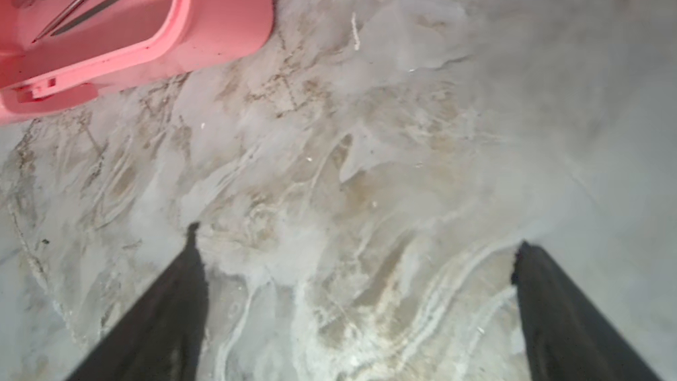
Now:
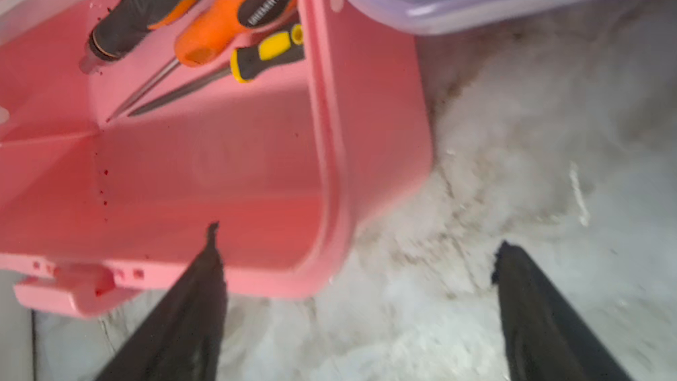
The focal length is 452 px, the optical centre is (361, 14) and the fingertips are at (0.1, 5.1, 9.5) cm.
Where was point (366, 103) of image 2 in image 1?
out of view
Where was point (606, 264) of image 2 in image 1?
[366, 71]
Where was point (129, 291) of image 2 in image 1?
[44, 106]
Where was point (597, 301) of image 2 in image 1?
[360, 95]
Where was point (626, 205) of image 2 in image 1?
[379, 33]
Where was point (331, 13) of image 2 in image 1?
out of view
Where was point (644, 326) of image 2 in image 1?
[383, 103]
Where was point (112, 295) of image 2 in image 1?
[31, 104]
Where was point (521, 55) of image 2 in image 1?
out of view
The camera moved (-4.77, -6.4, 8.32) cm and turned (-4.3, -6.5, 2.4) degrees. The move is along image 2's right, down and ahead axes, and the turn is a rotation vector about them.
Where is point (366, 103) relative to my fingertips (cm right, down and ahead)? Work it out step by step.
Match in image 1: out of view, so can't triangulate
Depth by eye ≈ 13.4 cm
Right of the camera ≈ 0.1 cm
Down from the camera ≈ 2.4 cm
From the fingertips = (right, down, depth) - fingertips = (0.1, 2.4, 13.4) - (0.1, 5.1, 9.5) = (0.0, -2.7, 3.9) cm
Would the fingertips close on that exact spot? no
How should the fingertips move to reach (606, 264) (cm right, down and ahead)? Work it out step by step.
Match in image 1: (366, 71)
Lens distortion: small
With the camera's turn undone = (366, 71) rotated by (4.3, 6.5, -2.4) degrees = (419, 36)
Shift in y = 36 - 264 = -228 px
Pixels from centre = 36 - 14 = 22 px
Depth = (focal length * move down - pixels from centre * move ahead) / shift = (452 * (-6.4) - 22 * 8.32) / (-228) = (-2892.8 - 183.04) / (-228) = -3075.84 / (-228) = 13.5 cm
Right of the camera ≈ 7.3 cm
Down from the camera ≈ 7.0 cm
From the fingertips = (right, down, depth) - fingertips = (7.3, 7.0, 13.5) - (0.1, 5.1, 9.5) = (7.2, 1.9, 4.0) cm
Would the fingertips close on that exact spot? no
